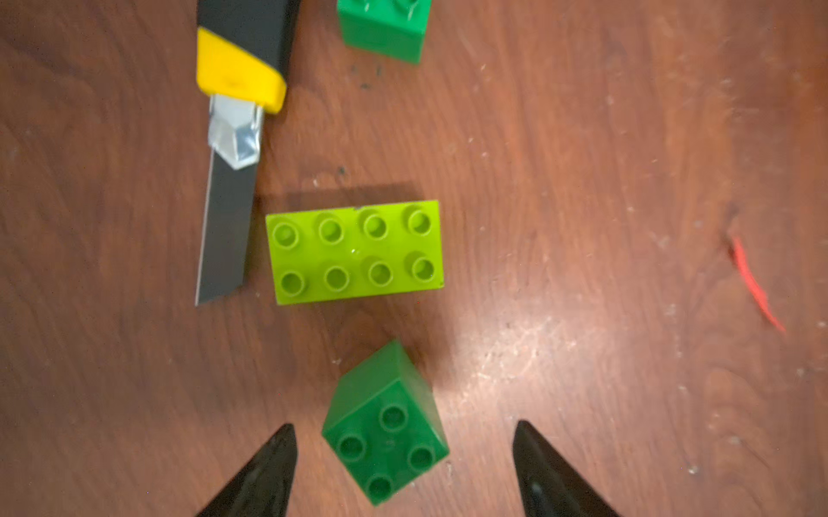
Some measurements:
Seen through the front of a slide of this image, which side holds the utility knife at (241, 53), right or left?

left

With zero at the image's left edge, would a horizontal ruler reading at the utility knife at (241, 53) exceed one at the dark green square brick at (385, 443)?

no

